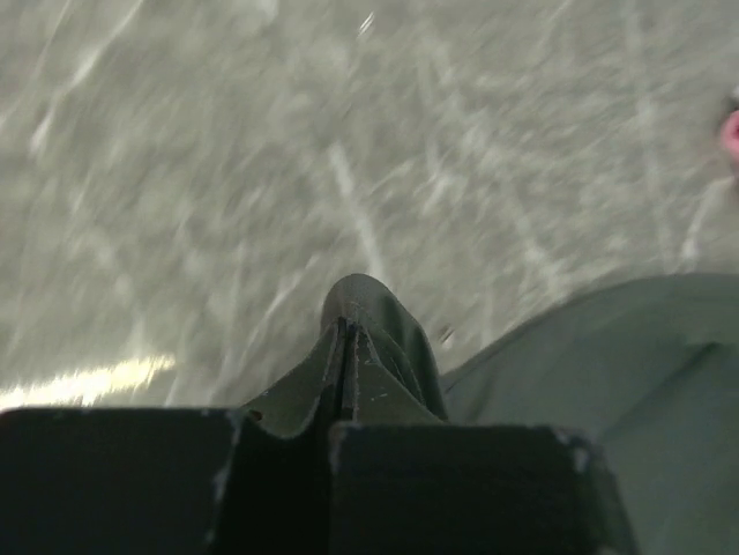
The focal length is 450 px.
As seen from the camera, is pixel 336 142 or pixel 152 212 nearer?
pixel 152 212

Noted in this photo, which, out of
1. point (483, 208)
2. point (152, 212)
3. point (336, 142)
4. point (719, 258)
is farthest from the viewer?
point (719, 258)

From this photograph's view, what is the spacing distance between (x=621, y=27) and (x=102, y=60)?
392mm

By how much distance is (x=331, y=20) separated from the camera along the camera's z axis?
0.895 ft

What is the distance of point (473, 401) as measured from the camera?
25.2 centimetres

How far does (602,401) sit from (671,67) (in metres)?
0.304

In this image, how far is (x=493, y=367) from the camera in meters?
0.263

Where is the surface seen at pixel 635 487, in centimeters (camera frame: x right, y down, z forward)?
(17.0, 13.1, 28.3)

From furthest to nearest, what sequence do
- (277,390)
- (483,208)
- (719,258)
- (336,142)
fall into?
(719,258) → (483,208) → (336,142) → (277,390)

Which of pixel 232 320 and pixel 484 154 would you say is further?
pixel 484 154

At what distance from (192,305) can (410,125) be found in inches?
6.54

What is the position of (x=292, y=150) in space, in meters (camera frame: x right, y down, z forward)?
(-0.041, -0.071, 0.246)

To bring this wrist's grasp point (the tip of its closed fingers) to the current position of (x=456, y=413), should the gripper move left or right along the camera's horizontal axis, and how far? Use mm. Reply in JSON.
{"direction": "right", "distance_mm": 54}

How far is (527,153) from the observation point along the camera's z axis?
308mm

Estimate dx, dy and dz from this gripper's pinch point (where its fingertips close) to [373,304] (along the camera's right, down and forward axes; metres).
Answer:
(0.009, -0.005, 0.090)

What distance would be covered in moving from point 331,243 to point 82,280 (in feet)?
0.387

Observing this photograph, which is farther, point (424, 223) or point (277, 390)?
point (424, 223)

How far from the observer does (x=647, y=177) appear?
34.8 centimetres

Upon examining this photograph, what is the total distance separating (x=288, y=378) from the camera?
9.7 cm

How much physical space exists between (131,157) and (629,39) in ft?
1.303

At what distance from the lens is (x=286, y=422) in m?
0.071

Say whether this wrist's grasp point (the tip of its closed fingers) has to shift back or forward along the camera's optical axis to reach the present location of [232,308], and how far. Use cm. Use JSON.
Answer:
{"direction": "forward", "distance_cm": 6.9}

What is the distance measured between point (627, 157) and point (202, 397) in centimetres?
34.2

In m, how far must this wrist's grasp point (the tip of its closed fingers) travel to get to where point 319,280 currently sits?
0.091

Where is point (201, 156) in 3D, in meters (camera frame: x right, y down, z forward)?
(-0.084, -0.063, 0.228)

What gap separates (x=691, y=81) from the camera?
0.396 m

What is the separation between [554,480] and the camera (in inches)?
1.22
